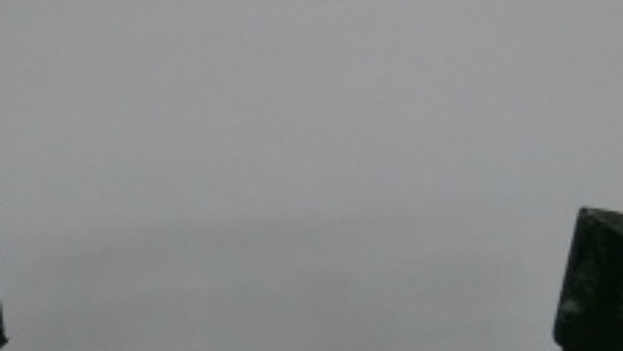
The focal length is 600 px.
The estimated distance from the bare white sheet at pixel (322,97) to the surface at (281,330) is 9.5 centimeters.
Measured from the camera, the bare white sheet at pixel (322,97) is 21.9 centimeters away.
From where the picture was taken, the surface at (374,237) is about 17.7 centimeters away.
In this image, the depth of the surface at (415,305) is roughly 16.2 centimeters.
